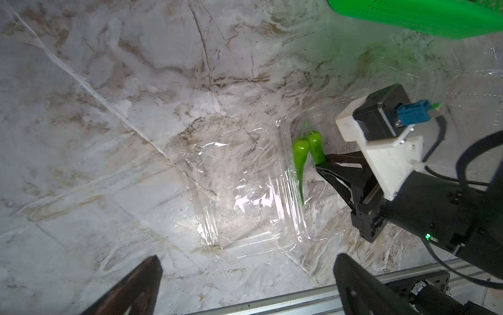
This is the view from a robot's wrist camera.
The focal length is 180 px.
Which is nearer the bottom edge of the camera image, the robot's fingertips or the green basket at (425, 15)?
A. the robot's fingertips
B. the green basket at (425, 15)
A.
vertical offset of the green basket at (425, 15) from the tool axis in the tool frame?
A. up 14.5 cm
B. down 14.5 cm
A.
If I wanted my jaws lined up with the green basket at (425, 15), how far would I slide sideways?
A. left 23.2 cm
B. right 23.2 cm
B.
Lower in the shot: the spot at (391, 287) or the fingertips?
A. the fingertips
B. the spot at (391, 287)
B.
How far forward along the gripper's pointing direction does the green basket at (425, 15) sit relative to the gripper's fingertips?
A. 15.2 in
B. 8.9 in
B.
